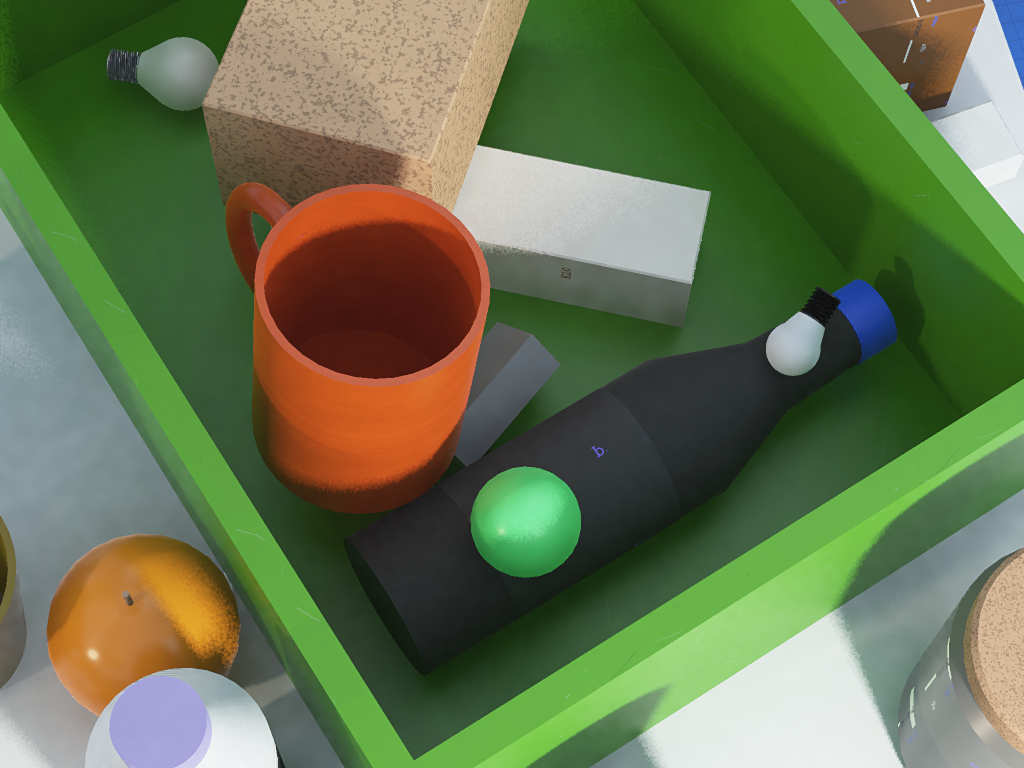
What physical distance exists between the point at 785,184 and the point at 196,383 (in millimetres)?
263

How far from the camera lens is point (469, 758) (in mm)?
662

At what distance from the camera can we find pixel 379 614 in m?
0.80

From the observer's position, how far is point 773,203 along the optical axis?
2.883 feet

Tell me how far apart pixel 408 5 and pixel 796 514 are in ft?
0.83

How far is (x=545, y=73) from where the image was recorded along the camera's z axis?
2.964 ft

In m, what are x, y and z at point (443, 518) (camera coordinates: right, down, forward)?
(-0.025, 0.050, 0.757)

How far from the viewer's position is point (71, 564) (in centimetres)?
81.3

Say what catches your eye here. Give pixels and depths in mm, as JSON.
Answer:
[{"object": "mug", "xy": [360, 318], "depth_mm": 794}, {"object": "bottle", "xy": [613, 474], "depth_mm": 765}]

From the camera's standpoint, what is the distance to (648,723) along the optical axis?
2.552 ft

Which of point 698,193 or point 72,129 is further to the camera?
point 72,129

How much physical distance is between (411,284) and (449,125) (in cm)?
6.1

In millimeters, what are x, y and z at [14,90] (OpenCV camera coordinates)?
(-218, -129, 897)

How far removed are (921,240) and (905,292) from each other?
0.135 feet

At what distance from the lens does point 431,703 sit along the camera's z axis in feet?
2.59

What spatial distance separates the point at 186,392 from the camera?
2.757ft

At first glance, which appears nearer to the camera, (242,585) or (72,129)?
(242,585)
